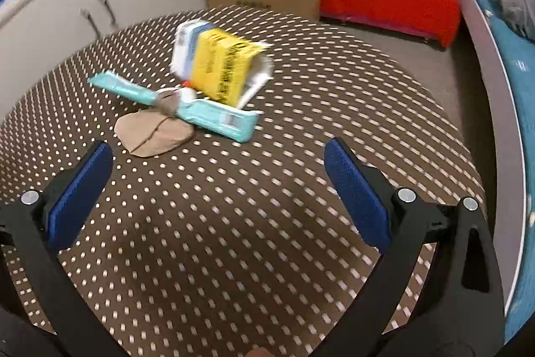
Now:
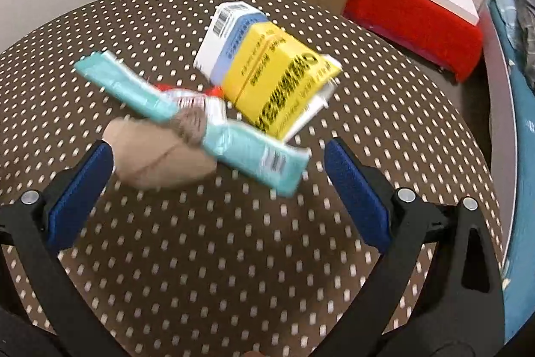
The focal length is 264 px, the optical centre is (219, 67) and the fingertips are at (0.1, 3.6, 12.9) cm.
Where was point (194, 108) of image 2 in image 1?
[170, 93]
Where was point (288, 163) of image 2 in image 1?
[242, 120]
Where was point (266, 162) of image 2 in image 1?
[224, 121]
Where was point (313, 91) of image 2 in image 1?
[247, 65]
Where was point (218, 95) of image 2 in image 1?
[188, 86]
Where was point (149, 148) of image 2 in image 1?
[145, 126]
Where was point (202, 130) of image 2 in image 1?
[176, 105]
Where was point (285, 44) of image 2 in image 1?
[224, 40]
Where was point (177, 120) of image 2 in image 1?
[158, 100]
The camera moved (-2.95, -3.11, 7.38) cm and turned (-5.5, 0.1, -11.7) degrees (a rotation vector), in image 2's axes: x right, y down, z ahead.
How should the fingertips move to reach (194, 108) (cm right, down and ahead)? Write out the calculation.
Same point in image 1: (170, 93)
Lens distortion: small
Corrected for the turn = (170, 93) rotated by (5.5, -0.1, 11.7) degrees = (168, 57)
Disparity in y = 57 - 108 = -51 px
Pixels from centre = 57 - 67 = -10 px
Depth = (focal length * move down - pixels from centre * move ahead) / disparity = (264 * (-3.11) - (-10) * 7.38) / (-51) = (-821.04 - (-73.8)) / (-51) = -747.24 / (-51) = 14.7 cm
Right of the camera = (x - centre x) * depth / focal length = (194 - 219) * 14.7 / 264 = -1.4 cm
Down from the camera = (y - centre y) * depth / focal length = (108 - 67) * 14.7 / 264 = 2.3 cm
Offset = (right, down, depth) - fingertips = (-1.4, 2.3, 14.7) - (0.1, 3.6, 12.9) = (-1.5, -1.3, 1.8) cm
Between the fingers? no
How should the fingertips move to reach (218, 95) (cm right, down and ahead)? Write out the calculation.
Same point in image 1: (188, 86)
Lens distortion: small
Corrected for the turn = (188, 86) rotated by (5.5, -0.1, 11.7) degrees = (187, 54)
Disparity in y = 54 - 95 = -41 px
Pixels from centre = 54 - 67 = -13 px
Depth = (focal length * move down - pixels from centre * move ahead) / disparity = (264 * (-3.11) - (-13) * 7.38) / (-41) = (-821.04 - (-95.94)) / (-41) = -725.1 / (-41) = 17.7 cm
Right of the camera = (x - centre x) * depth / focal length = (218 - 219) * 17.7 / 264 = -0.1 cm
Down from the camera = (y - centre y) * depth / focal length = (95 - 67) * 17.7 / 264 = 1.9 cm
Offset = (right, down, depth) - fingertips = (-0.1, 1.9, 17.7) - (0.1, 3.6, 12.9) = (-0.2, -1.7, 4.8) cm
Between the fingers? no
